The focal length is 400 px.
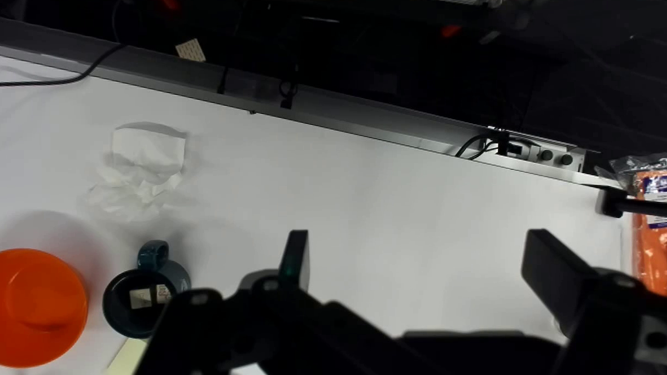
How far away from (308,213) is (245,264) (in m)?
0.138

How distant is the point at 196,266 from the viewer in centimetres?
68.1

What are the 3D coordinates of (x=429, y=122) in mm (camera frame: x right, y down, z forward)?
(235, -159, 977)

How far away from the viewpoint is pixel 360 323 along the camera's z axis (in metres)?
0.091

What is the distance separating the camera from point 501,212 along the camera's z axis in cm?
72.9

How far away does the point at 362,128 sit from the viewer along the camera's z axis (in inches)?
34.56

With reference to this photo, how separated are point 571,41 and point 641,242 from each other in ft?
1.332

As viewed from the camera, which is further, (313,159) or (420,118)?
(420,118)

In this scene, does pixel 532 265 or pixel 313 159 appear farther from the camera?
pixel 313 159

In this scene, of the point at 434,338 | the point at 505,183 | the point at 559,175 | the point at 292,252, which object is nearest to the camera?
the point at 434,338

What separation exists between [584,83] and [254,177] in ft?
4.801

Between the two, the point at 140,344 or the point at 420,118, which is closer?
the point at 140,344

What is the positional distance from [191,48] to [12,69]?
0.852m

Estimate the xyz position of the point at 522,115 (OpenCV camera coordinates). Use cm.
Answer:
(73.0, -27.8, 154.4)

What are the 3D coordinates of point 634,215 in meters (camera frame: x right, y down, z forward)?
(0.575, 0.053, 0.755)

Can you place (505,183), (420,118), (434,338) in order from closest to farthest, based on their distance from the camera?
(434,338) → (505,183) → (420,118)

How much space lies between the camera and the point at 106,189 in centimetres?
66.3

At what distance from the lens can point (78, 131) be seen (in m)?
0.659

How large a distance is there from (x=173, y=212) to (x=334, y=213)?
0.883 ft

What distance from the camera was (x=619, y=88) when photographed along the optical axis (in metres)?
1.563

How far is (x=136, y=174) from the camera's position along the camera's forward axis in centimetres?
65.4

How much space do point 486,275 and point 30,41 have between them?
1100 mm

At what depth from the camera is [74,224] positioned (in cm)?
66.3
